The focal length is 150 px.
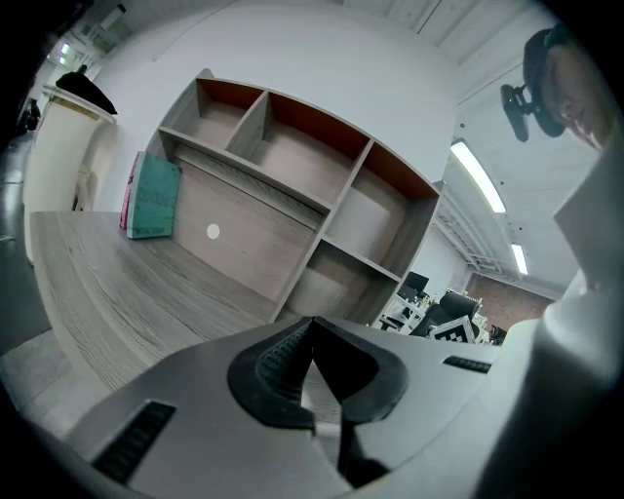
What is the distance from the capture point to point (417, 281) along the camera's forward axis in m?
2.456

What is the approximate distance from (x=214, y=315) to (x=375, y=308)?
1.354 feet

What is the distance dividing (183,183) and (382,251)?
73.2 centimetres

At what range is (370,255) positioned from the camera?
0.463 meters

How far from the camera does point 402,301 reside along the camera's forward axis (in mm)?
2473

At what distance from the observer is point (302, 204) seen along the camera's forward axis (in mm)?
419

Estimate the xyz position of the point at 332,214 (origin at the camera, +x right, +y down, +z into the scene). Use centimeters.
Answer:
(4.9, -7.0, 31.4)

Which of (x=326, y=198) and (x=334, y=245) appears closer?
(x=334, y=245)

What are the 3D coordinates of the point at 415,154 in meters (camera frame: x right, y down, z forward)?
(0.394, -0.346, 0.428)

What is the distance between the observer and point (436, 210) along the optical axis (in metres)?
0.326

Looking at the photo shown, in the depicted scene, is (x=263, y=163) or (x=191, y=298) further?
(x=263, y=163)

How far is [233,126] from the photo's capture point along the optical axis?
385mm

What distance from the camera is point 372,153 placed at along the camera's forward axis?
0.341m

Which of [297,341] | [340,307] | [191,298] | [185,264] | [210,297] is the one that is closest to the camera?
[297,341]

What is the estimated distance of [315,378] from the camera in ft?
0.823

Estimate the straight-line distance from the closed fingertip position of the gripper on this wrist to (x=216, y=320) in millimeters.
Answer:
287

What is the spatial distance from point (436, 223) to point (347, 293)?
3.810 meters

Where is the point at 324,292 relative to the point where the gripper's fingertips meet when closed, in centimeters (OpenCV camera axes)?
(3.8, 10.0, 36.4)

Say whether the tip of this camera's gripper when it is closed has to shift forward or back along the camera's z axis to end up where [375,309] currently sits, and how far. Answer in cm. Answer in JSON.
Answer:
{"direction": "forward", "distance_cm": 26.4}

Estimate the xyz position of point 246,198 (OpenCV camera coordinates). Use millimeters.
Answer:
(-198, -150, 422)

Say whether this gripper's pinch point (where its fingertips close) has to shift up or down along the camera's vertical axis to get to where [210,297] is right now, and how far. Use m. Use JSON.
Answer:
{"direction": "down", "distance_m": 0.075}

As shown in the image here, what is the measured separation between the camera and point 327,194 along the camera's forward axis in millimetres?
435

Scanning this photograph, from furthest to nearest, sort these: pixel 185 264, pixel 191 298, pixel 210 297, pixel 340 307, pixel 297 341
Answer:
1. pixel 340 307
2. pixel 185 264
3. pixel 210 297
4. pixel 191 298
5. pixel 297 341

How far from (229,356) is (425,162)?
0.716 meters

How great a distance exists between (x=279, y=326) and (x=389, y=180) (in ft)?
1.653

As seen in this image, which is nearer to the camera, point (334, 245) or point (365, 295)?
point (334, 245)

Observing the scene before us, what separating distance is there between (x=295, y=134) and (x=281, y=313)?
1.874ft
